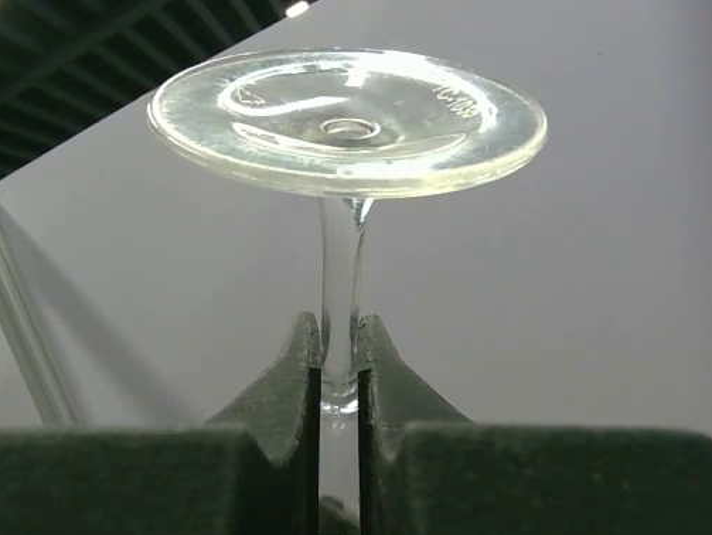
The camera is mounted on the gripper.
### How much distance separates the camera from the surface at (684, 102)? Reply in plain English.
The estimated depth of the surface at (684, 102) from the camera is 59.2 cm.

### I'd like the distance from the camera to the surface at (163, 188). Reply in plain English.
The z-distance from the camera to the surface at (163, 188) is 66.9 cm.

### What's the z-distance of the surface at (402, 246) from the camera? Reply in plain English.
From where the picture was taken, the surface at (402, 246) is about 63.4 cm away.

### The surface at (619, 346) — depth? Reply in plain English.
From where the picture was taken, the surface at (619, 346) is about 60.0 cm away.

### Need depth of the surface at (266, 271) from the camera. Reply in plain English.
From the viewpoint of this photo, the surface at (266, 271) is 65.0 cm away.

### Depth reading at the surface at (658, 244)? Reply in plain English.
The surface at (658, 244) has a depth from the camera of 59.5 cm.

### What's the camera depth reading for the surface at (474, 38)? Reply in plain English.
Looking through the camera, the surface at (474, 38) is about 62.6 cm away.

